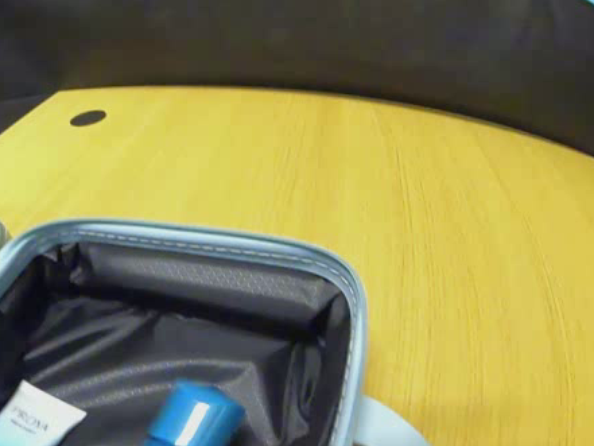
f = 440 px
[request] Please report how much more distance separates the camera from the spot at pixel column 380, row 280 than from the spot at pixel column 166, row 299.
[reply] 79 mm
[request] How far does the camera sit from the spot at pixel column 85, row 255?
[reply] 275 mm
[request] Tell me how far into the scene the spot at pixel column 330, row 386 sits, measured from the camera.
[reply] 219 mm
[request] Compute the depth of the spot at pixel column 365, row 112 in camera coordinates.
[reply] 619 mm
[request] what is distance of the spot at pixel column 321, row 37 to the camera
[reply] 588 mm
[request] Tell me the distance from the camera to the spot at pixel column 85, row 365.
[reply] 251 mm
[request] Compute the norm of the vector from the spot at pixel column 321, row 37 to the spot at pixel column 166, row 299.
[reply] 497 mm
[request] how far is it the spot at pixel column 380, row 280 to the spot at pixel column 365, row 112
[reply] 346 mm
